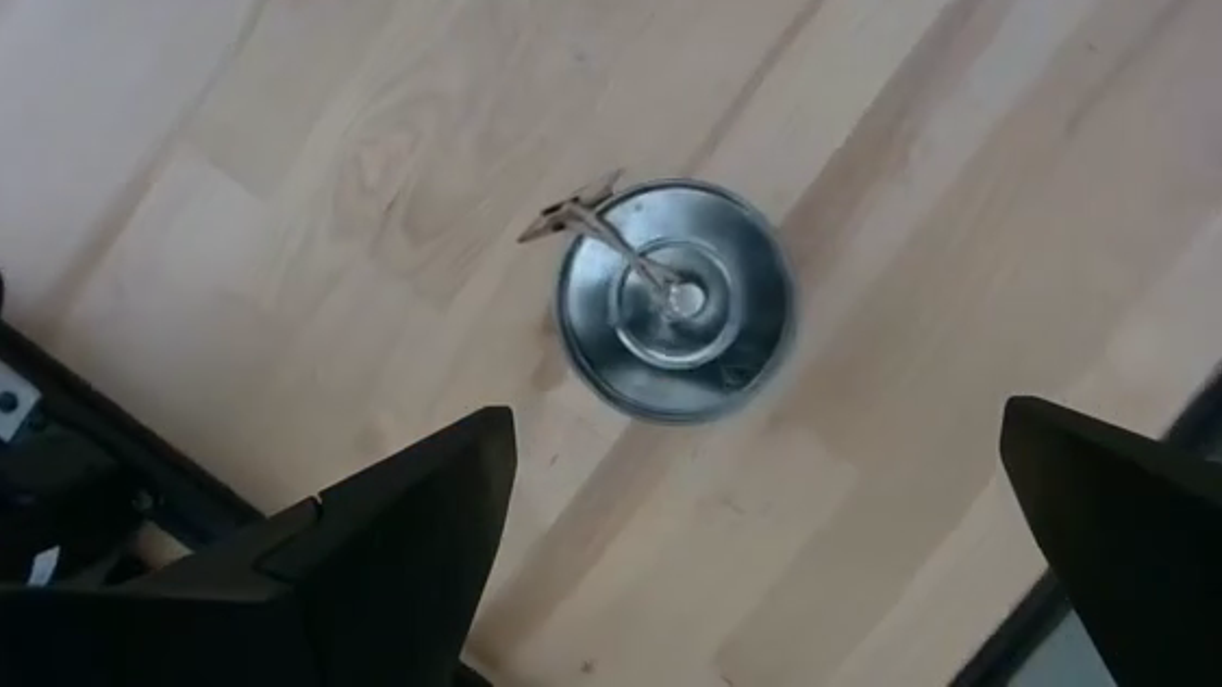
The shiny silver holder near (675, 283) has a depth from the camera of 22 centimetres.
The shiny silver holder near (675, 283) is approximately 7 centimetres in width.
